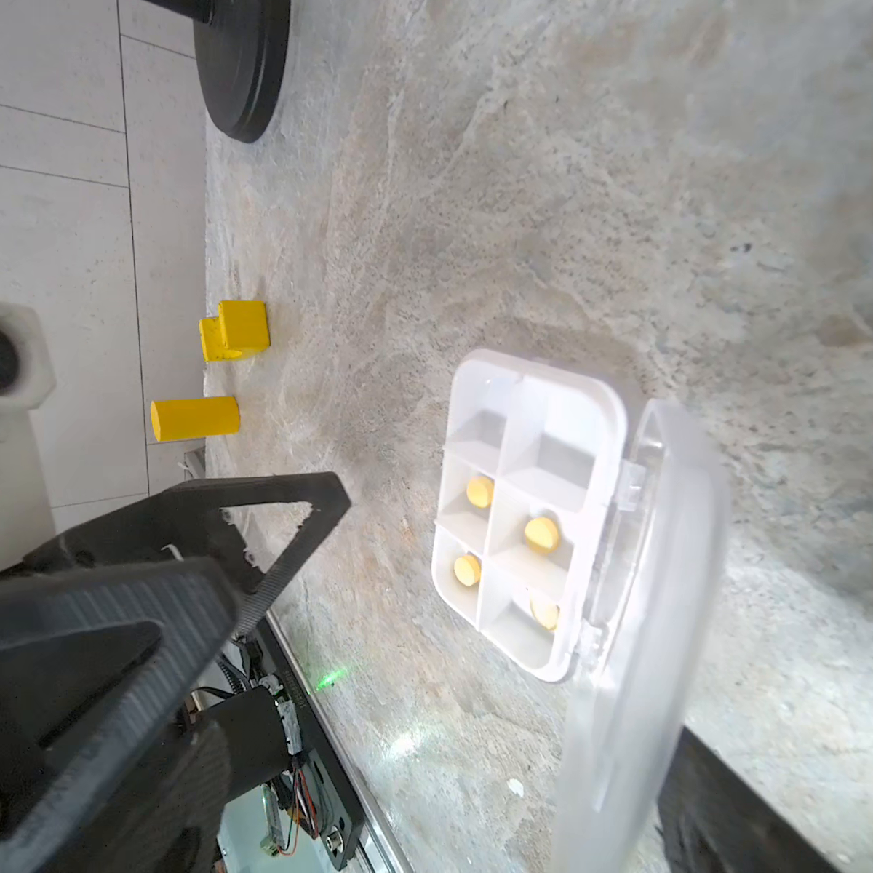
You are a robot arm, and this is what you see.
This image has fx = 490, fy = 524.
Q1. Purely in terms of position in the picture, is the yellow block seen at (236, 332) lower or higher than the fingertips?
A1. The yellow block seen at (236, 332) is higher in the picture.

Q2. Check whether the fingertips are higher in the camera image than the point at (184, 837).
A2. Yes.

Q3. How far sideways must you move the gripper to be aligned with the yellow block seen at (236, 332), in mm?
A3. 135 mm to the left or so.

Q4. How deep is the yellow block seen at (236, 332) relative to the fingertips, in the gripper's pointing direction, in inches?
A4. That'd be 10.7 in.

